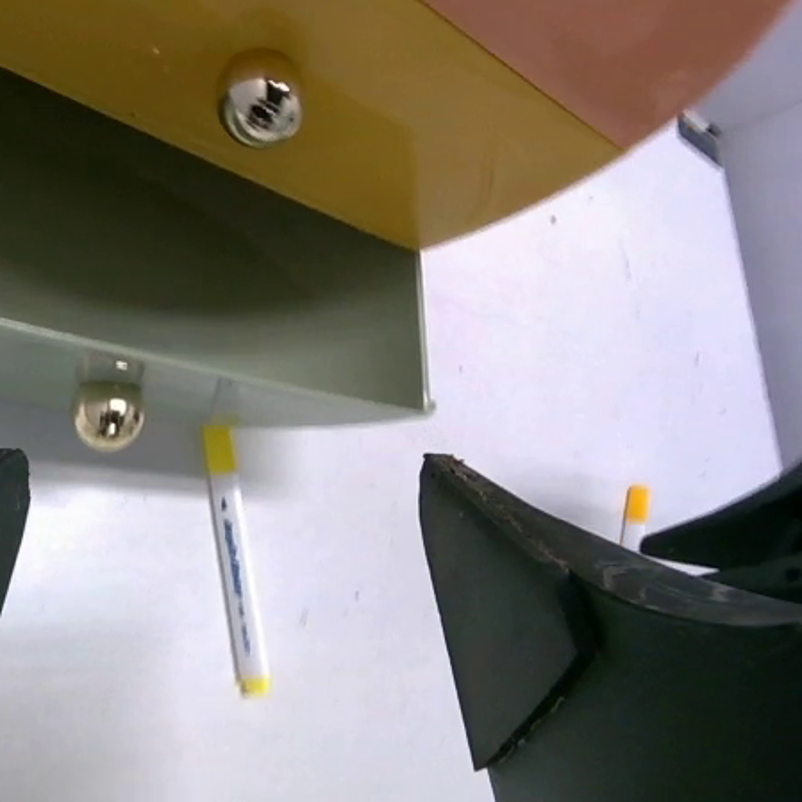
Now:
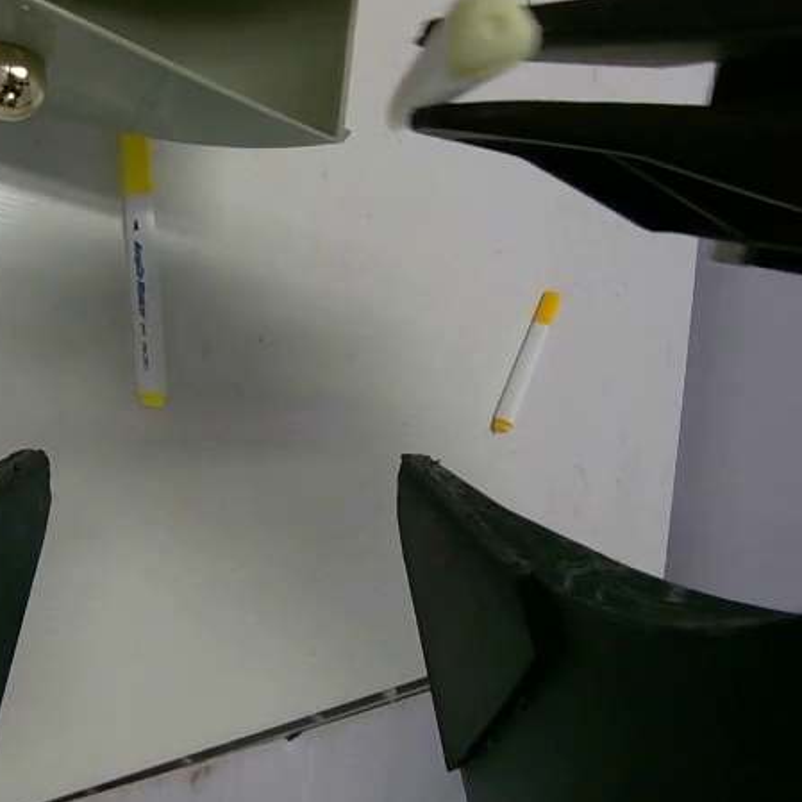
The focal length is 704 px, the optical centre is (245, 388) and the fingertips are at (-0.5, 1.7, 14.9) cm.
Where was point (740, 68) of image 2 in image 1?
out of view
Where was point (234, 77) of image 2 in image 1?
[312, 372]
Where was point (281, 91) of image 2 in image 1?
[359, 376]
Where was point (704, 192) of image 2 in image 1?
out of view
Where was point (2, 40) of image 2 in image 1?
[101, 380]
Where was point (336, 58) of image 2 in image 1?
[410, 332]
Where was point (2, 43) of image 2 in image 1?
[101, 383]
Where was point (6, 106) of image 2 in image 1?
[109, 438]
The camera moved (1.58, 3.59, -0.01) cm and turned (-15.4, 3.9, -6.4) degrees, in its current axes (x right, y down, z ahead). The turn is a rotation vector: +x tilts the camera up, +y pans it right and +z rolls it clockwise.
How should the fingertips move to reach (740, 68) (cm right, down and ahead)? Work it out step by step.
In image 1: out of view, so can't triangulate
Depth ≈ 15.7 cm
Right of the camera ≈ 11.2 cm
Down from the camera ≈ -7.3 cm
From the fingertips = (right, down, depth) - fingertips = (11.2, -7.3, 15.7) - (-0.5, 1.7, 14.9) = (11.7, -9.0, 0.8) cm
Would the fingertips close on that exact spot? no
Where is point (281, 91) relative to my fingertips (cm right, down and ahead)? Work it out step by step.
In image 1: (359, 376)
Lens distortion: small
With the camera's turn undone = (359, 376) rotated by (15.4, -3.9, 6.4) degrees = (325, 193)
Parallax in y = 193 - 91 = 102 px
Pixels from centre = 193 - 388 = -195 px
Depth = (focal length * move down - pixels from centre * move ahead) / parallax = (704 * 3.59 - (-195) * (-0.01)) / 102 = (2527.36 - 1.95) / 102 = 2525.41 / 102 = 24.8 cm
Right of the camera = (x - centre x) * depth / focal length = (281 - 245) * 24.8 / 704 = 1.3 cm
Down from the camera = (y - centre y) * depth / focal length = (91 - 388) * 24.8 / 704 = -10.5 cm
From the fingertips = (right, down, depth) - fingertips = (1.3, -10.5, 24.8) - (-0.5, 1.7, 14.9) = (1.8, -12.2, 9.9) cm
Would the fingertips close on that exact spot? no
